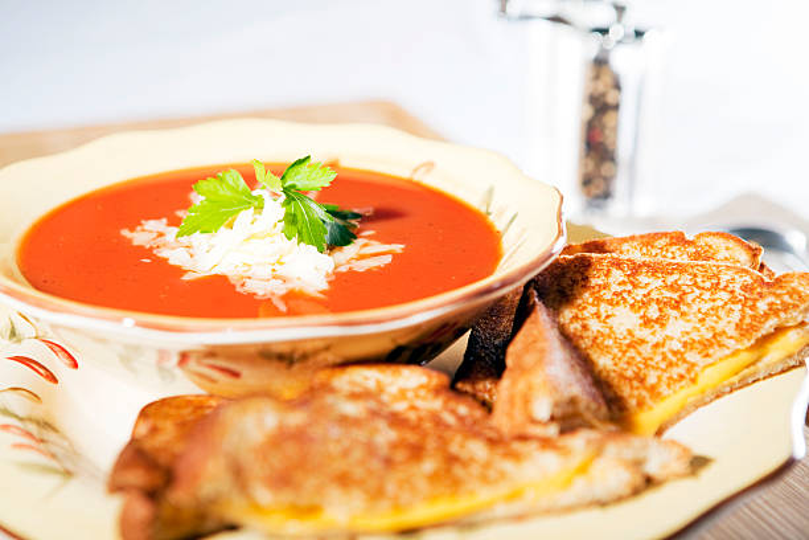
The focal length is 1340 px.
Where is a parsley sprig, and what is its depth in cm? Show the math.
Pixel: (294, 204)
Edges: (189, 208), (361, 216)
Span in the image = sqrt((361 - 189)^2 + (216 - 208)^2) = 172 px
Actual span: about 5.4 cm
Depth = focal length * actual span / span in the image = 1340 * 5.4 / 172 = 42.1 cm
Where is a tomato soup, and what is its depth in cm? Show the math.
Pixel: (160, 285)
Edges: (17, 253), (497, 241)
Span in the image = sqrt((497 - 17)^2 + (253 - 241)^2) = 480 px
Actual span: about 15.1 cm
Depth = focal length * actual span / span in the image = 1340 * 15.1 / 480 = 42.2 cm
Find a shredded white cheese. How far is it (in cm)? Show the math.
Pixel: (259, 253)
Edges: (122, 232), (386, 264)
Span in the image = sqrt((386 - 122)^2 + (264 - 232)^2) = 266 px
Actual span: about 8.1 cm
Depth = focal length * actual span / span in the image = 1340 * 8.1 / 266 = 40.8 cm
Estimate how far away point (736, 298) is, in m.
0.40
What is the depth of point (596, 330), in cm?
40.0
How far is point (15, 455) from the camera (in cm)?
35.4
